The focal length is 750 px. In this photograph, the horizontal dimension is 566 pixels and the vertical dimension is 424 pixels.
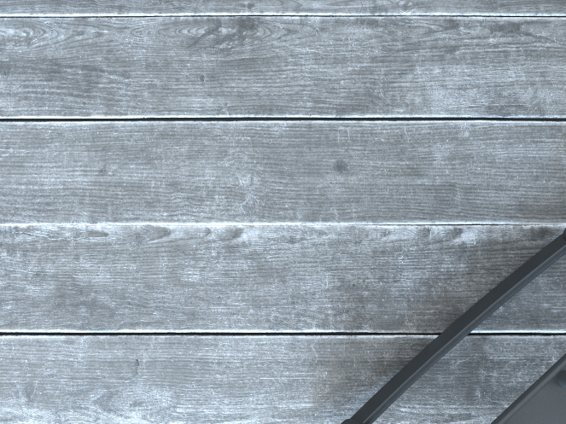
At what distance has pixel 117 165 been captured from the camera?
121 cm

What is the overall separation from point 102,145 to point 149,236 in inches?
6.6

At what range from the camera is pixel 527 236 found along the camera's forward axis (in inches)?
49.9

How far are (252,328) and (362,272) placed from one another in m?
0.20

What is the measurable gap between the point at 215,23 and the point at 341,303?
500 millimetres

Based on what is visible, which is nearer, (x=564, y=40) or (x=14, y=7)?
(x=14, y=7)

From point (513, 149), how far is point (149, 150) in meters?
0.60

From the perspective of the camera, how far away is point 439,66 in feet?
4.10

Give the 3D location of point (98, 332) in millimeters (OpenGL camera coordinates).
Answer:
(-295, -191, -1216)

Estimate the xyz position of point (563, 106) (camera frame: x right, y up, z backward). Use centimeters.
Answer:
(46, 18, -127)

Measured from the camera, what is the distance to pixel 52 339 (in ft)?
3.97

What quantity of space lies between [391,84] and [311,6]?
0.19 m

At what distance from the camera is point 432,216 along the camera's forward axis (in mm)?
1255

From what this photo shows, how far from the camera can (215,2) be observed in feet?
4.00

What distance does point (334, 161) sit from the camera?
1.24 metres

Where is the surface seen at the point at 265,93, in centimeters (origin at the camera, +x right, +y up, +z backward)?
(-3, 19, -123)

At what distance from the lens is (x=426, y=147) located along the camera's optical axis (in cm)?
125

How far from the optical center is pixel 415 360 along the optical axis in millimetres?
1240

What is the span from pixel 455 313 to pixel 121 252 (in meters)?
0.54
